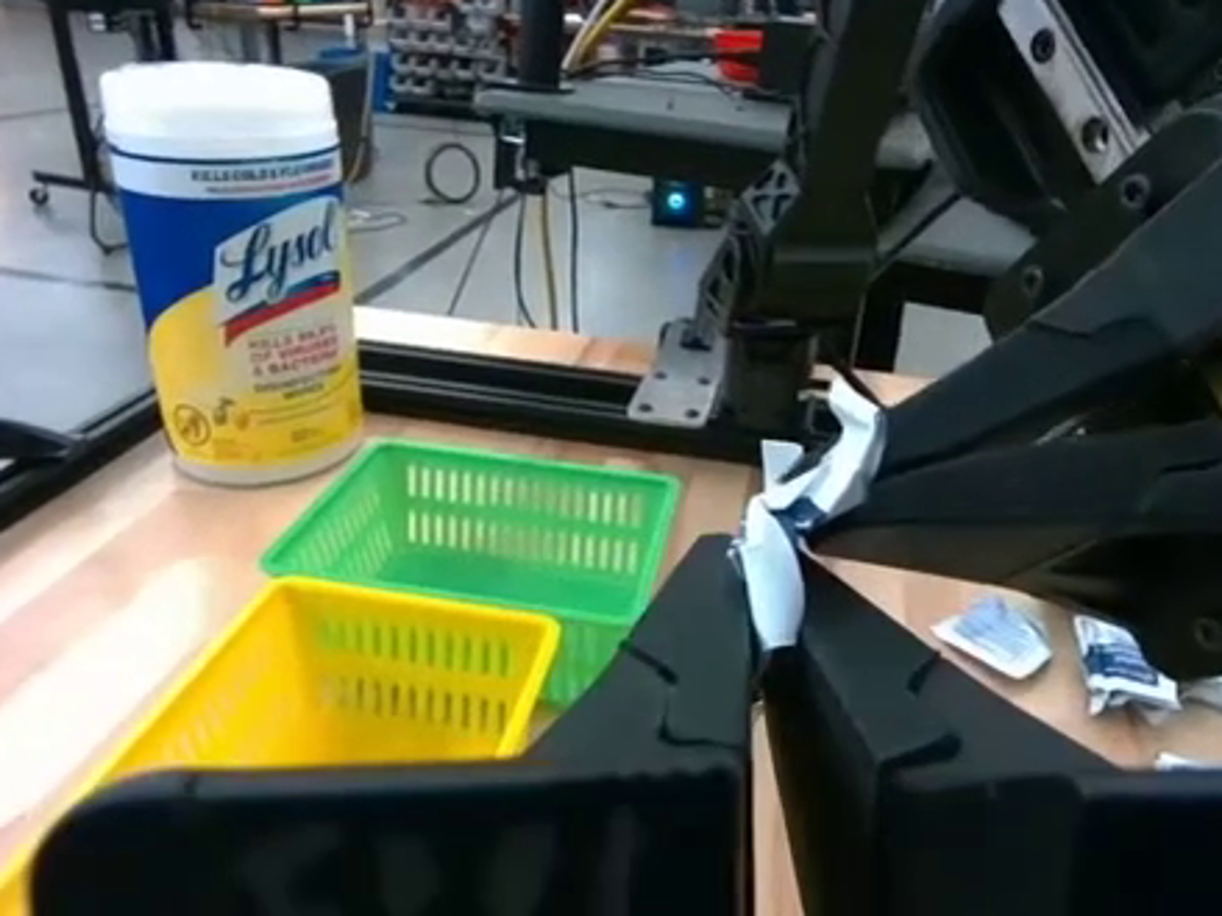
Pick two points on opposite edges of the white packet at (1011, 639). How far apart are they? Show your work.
Actual size ~ 4.4 cm
Edge pixels: (961, 612), (1049, 660)
Size in the image = sqrt((1049 - 961)**2 + (660 - 612)**2) = 100 px
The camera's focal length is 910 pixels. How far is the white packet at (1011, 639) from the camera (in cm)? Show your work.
Distance from the camera = focal length * actual size / size in the image = 910 * 4.4 / 100 = 40.0 cm
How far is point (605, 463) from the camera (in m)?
0.553
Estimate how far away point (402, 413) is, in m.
0.587
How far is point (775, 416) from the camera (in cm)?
55.8
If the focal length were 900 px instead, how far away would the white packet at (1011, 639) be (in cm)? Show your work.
Distance from the camera = focal length * actual size / size in the image = 900 * 4.4 / 100 = 39.6 cm
